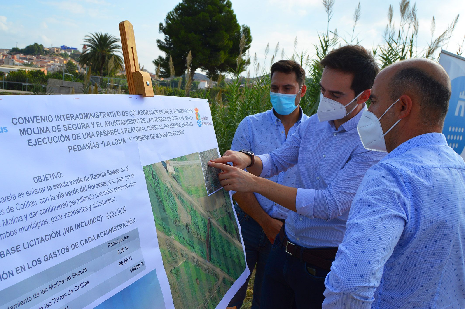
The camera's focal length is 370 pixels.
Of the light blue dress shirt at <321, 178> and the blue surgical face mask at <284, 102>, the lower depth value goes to the light blue dress shirt.
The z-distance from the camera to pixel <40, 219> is 30 in.
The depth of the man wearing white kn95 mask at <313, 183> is 56 in.
